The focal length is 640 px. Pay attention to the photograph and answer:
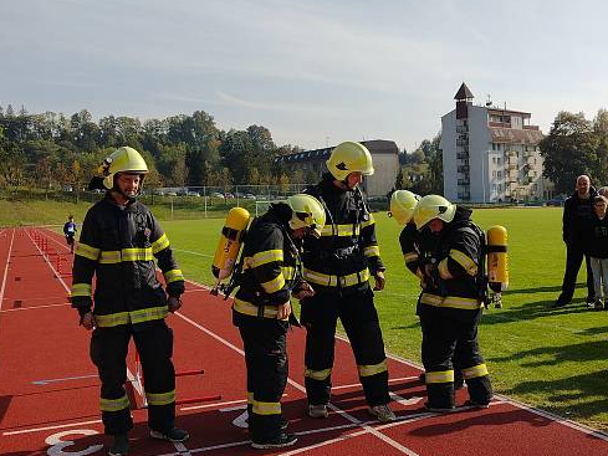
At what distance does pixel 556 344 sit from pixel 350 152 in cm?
457

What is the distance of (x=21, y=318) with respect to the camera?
1324 cm

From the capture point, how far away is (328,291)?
19.4 feet

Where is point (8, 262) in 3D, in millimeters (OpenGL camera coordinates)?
(-12918, -1543, -28193)

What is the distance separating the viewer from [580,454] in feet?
16.3

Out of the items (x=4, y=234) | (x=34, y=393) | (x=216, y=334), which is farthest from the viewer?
(x=4, y=234)

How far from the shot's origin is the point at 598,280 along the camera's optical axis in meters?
10.9

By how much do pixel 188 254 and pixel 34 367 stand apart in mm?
17856

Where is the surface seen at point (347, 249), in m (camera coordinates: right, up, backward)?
(0.41, -0.20, -5.99)

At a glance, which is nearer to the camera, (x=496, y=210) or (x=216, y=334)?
(x=216, y=334)

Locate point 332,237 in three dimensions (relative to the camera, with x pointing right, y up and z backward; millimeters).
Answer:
(269, -96, -5908)

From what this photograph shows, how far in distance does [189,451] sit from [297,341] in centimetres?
432

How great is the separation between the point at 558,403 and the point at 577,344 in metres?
2.57

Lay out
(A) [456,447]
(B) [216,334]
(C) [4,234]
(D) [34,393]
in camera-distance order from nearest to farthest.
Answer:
1. (A) [456,447]
2. (D) [34,393]
3. (B) [216,334]
4. (C) [4,234]

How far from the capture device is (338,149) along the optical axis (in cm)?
608

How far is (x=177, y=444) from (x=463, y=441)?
8.31 ft

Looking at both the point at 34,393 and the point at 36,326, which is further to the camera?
the point at 36,326

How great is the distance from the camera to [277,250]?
530cm

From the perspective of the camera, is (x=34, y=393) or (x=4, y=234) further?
(x=4, y=234)

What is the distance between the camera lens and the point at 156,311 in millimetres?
5556

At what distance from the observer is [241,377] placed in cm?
798

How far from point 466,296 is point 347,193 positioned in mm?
1532

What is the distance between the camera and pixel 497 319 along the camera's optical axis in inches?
413
